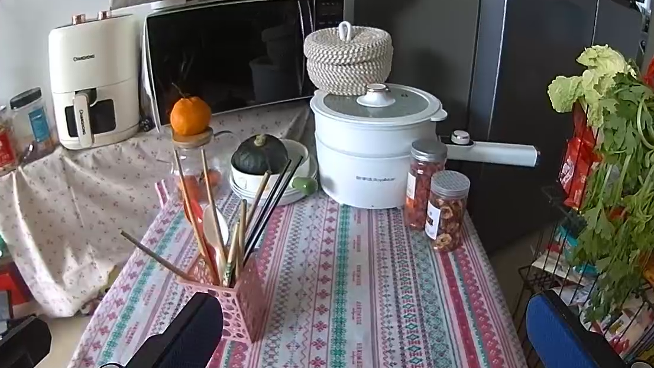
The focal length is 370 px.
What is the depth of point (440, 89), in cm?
83.4
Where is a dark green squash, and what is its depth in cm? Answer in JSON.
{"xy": [261, 154], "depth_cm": 62.6}
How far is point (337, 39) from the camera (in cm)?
63.9
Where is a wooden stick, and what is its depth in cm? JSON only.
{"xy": [211, 266], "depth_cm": 40.2}
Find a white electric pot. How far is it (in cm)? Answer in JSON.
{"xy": [366, 135], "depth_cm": 56.5}
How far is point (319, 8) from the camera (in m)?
0.734
